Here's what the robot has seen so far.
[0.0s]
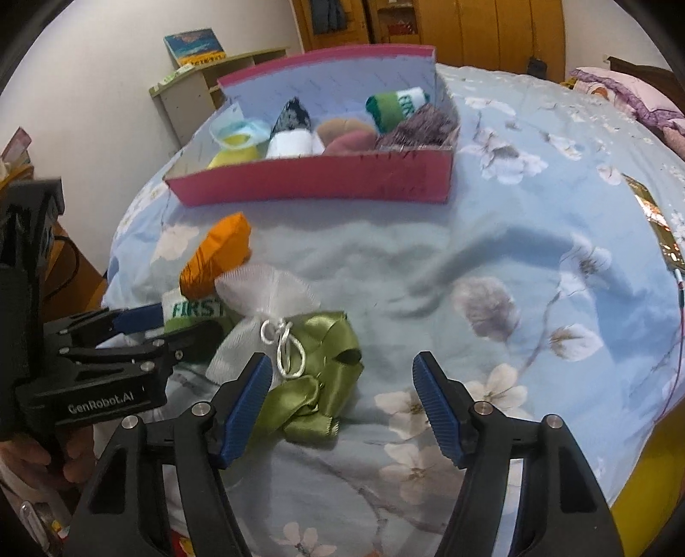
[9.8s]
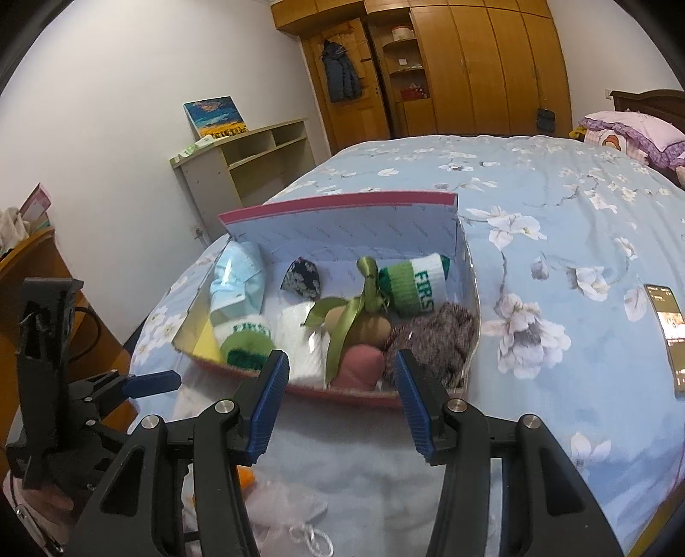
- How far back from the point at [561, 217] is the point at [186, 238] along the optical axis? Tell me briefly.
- By about 108.3 cm.
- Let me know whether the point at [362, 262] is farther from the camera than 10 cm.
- yep
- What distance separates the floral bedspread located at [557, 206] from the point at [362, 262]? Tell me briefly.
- Best guess: 41.2 cm.
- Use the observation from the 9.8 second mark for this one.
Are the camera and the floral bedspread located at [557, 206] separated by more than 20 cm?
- yep
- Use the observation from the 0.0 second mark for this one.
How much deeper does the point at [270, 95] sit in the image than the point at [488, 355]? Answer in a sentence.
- That's about 13.9 cm.
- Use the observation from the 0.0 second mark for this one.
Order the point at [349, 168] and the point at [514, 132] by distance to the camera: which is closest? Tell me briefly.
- Looks like the point at [349, 168].
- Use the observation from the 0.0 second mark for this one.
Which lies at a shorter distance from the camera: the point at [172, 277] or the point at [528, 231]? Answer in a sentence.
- The point at [528, 231] is closer.
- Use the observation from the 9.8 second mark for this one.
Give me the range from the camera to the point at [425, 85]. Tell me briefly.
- 223.9 cm, roughly.
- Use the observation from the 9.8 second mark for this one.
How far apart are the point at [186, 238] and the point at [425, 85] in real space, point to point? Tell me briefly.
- Best guess: 288.8 cm.
